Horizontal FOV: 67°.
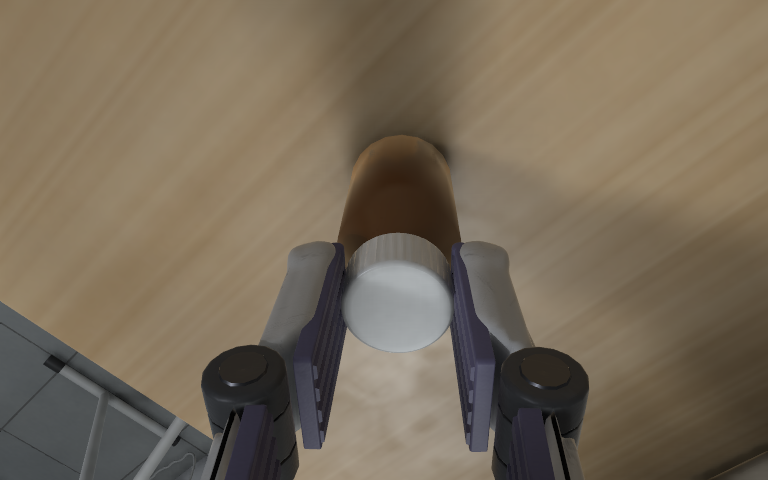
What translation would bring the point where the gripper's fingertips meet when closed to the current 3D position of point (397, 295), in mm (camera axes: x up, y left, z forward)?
(5, 0, -1)

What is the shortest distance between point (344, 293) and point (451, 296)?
0.025 meters

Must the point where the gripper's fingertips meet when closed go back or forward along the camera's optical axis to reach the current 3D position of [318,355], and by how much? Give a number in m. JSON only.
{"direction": "back", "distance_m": 0.026}

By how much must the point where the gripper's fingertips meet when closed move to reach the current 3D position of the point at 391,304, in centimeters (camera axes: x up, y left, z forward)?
(0.3, 0.1, 0.1)

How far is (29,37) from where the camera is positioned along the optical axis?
184 mm

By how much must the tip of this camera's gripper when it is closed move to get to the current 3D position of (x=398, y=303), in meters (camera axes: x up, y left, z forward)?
(0.003, 0.000, 0.000)

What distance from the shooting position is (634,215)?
0.681 feet

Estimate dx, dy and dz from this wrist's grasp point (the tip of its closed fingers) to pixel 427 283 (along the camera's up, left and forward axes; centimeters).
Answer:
(0.8, -0.7, -0.3)

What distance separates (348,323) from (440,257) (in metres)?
0.027

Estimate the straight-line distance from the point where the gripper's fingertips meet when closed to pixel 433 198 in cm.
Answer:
3.8

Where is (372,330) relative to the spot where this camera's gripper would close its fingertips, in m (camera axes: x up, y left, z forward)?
(-0.004, 0.006, 0.005)

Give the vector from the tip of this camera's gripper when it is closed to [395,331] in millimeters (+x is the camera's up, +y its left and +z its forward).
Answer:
(-4, 0, 5)

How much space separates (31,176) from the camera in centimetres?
20.8

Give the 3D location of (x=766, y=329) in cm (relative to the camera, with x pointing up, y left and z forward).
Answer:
(-3.6, -15.2, 23.0)

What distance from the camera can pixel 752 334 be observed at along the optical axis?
0.232 metres

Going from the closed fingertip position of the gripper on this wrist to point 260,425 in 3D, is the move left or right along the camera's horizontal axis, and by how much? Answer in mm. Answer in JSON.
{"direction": "left", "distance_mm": 23}

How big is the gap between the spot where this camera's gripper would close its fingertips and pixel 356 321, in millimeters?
10

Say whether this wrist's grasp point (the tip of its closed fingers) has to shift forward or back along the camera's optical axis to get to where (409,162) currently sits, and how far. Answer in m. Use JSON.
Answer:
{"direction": "forward", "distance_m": 0.038}

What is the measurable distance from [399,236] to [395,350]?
2.8 centimetres

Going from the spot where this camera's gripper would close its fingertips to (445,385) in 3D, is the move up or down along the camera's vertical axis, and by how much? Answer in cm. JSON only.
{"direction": "down", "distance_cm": 4.5}
